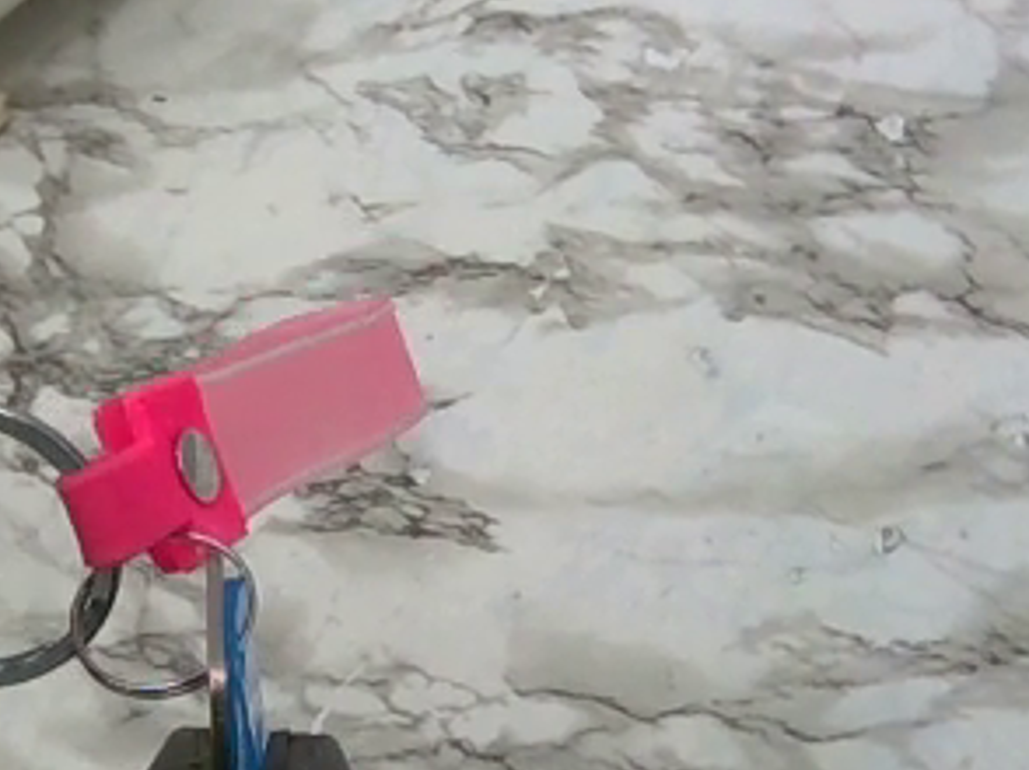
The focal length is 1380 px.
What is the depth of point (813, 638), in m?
0.345
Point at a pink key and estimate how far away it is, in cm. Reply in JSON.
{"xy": [295, 404], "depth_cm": 16.1}
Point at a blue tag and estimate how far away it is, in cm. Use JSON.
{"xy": [250, 736], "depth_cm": 13.6}
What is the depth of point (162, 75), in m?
0.562
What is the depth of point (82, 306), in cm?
50.2
